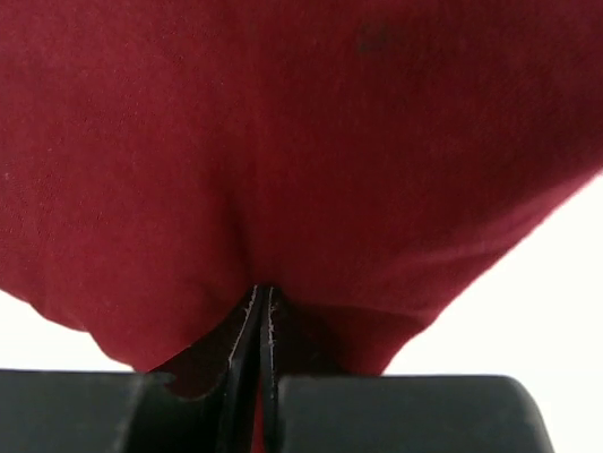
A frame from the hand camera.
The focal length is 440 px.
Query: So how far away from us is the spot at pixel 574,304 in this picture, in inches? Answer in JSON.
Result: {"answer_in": 5.7}
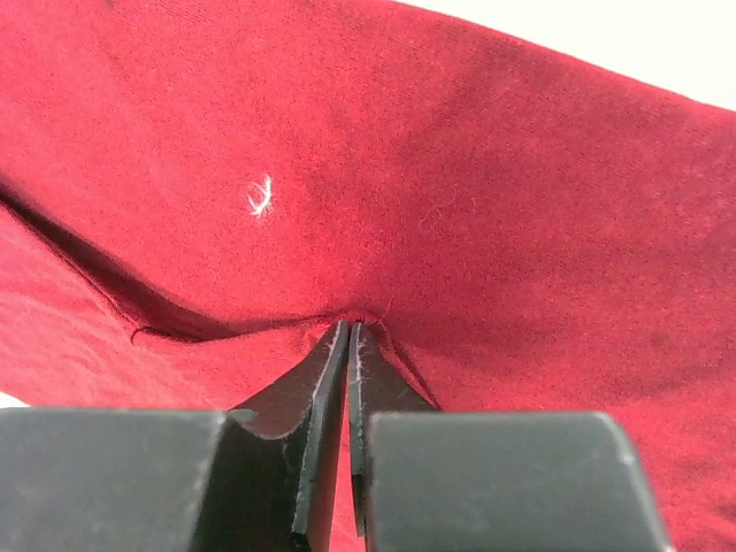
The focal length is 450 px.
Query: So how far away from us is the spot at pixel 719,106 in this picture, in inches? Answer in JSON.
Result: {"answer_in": 3.7}
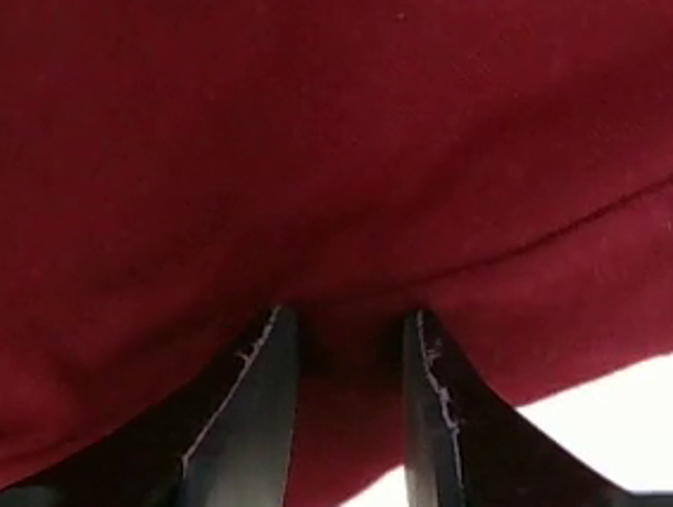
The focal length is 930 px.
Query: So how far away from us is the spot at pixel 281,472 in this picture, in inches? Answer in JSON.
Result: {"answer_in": 5.6}
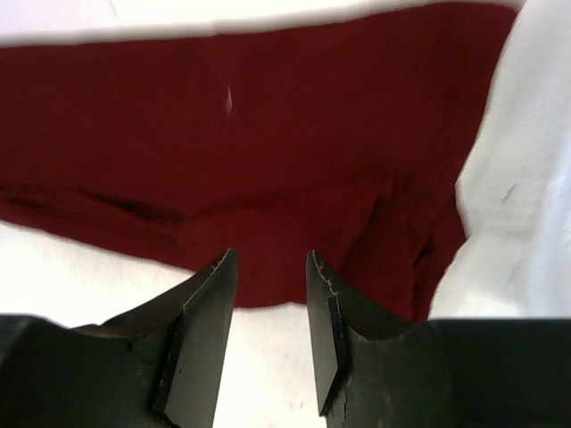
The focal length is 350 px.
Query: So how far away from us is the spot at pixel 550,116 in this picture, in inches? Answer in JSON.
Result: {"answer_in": 9.6}
